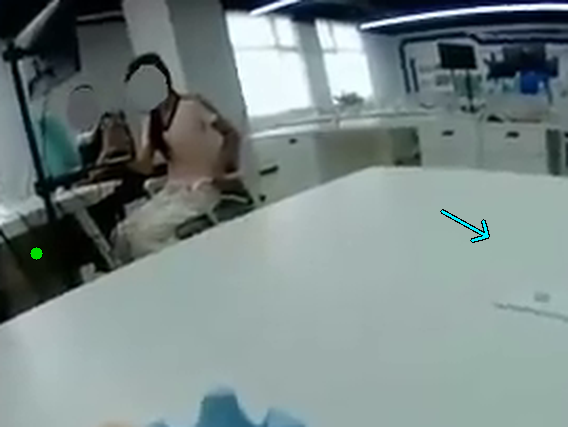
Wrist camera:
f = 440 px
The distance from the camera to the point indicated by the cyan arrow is 0.48 m.
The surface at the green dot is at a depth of 1.80 m.
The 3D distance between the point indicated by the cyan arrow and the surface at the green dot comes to 1.90 m.
